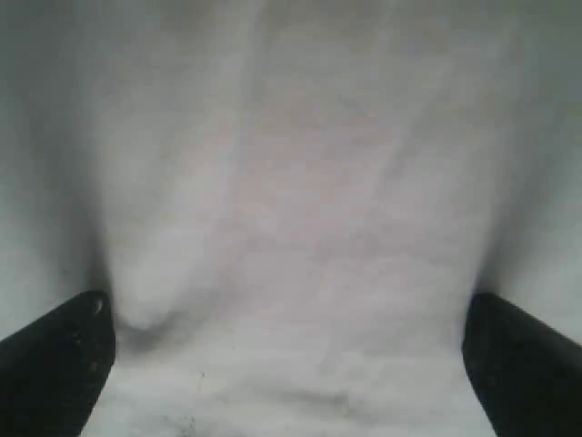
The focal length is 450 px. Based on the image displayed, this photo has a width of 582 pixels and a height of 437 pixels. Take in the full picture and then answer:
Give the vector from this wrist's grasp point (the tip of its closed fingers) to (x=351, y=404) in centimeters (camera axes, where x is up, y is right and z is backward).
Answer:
(-2.6, 1.8, -0.8)

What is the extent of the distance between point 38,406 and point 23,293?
0.03 m

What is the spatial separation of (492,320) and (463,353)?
2.1cm

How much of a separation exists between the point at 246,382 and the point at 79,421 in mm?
42

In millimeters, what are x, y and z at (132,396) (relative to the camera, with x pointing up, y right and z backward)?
(-55, -45, -128)

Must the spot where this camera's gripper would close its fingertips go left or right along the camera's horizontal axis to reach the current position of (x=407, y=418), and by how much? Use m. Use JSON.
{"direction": "right", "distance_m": 0.035}

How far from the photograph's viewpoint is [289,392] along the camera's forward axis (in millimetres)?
127

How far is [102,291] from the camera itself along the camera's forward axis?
4.45 inches

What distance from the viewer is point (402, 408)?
128mm

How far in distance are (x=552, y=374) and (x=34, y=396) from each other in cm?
9.9

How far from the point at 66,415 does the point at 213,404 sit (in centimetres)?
4.2

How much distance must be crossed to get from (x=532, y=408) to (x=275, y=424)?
69 mm

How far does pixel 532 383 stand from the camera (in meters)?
0.09

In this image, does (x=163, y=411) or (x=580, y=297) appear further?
(x=163, y=411)

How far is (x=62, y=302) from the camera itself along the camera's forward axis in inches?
4.45

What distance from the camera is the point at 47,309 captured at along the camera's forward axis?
0.374 feet

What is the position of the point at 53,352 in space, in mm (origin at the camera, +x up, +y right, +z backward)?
(-31, -48, -92)

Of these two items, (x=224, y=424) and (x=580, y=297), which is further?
(x=224, y=424)

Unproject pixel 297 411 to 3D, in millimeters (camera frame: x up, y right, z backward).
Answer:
(-60, 2, -129)

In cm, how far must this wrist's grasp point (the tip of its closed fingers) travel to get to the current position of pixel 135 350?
4.2

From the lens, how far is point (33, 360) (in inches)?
3.35

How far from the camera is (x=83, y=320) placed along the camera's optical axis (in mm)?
103

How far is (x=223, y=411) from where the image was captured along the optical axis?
0.425ft

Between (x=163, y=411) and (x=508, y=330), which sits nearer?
(x=508, y=330)
